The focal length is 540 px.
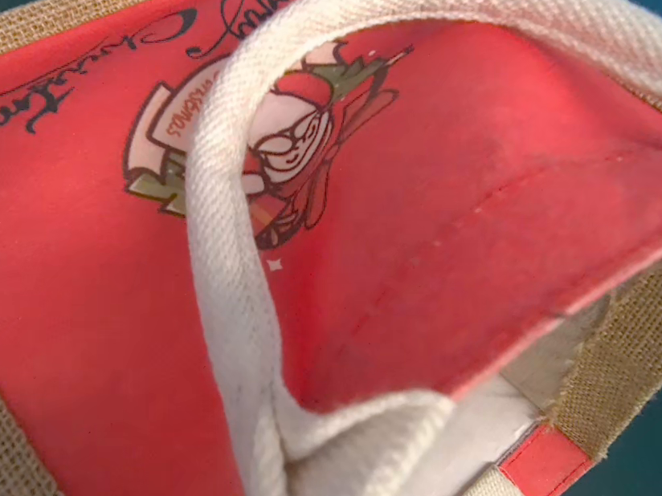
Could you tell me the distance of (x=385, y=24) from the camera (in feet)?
0.435

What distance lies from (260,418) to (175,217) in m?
0.085

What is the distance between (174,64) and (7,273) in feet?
0.279

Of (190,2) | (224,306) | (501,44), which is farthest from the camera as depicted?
(190,2)

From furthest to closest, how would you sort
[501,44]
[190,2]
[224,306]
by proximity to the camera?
[190,2]
[501,44]
[224,306]

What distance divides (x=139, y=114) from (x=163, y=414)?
3.59 inches

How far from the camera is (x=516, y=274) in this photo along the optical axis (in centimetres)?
9.2

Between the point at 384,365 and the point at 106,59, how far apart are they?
0.148m

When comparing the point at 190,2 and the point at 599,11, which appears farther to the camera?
the point at 190,2

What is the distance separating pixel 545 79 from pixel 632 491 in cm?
39.8

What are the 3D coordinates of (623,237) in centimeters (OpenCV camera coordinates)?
(4.6, -0.1, 9.2)

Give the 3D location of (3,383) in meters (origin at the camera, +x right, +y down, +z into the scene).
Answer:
(-0.083, 0.032, 0.127)

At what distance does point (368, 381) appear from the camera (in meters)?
0.088

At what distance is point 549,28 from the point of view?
4.70 inches

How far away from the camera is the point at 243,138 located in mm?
115

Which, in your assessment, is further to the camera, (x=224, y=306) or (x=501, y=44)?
(x=501, y=44)

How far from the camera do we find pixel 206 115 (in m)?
0.116

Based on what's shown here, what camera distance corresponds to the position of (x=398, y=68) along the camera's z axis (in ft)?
0.425

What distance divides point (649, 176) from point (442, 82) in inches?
1.68

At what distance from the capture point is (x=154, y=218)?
0.154m

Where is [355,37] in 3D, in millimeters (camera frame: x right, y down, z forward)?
(5, -49, 136)

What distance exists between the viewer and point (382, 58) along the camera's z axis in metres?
0.134
